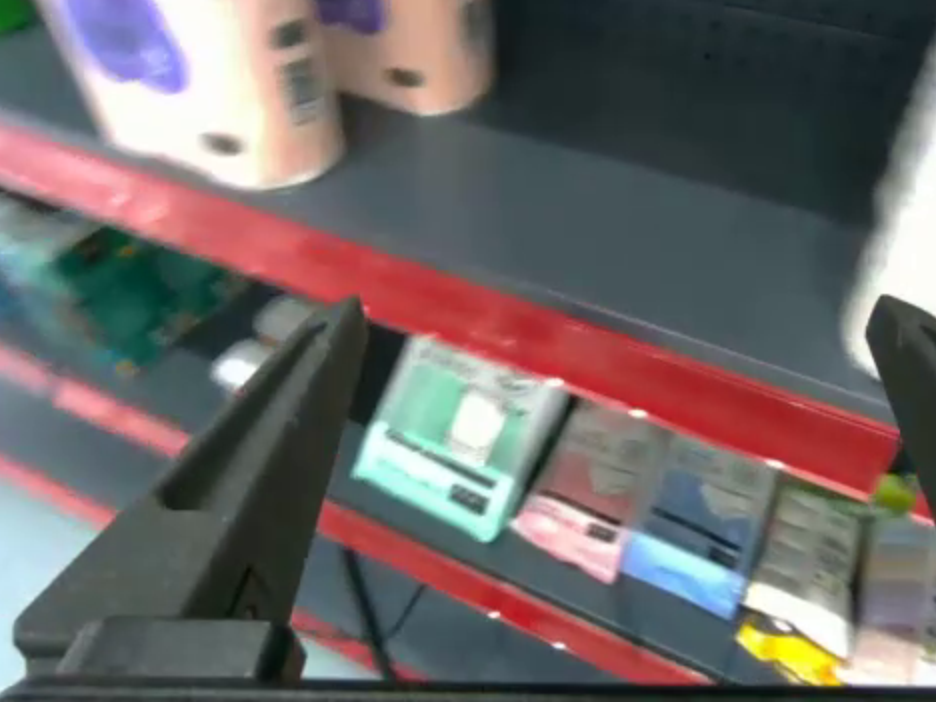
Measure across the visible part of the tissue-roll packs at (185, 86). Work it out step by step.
Real size ≈ 15.7 cm
Edge pixels: (81, 86), (331, 86)
Size in pixels = 331 - 81 = 250 px
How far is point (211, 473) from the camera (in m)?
0.085
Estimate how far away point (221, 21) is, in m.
0.325
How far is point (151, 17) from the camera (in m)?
0.338
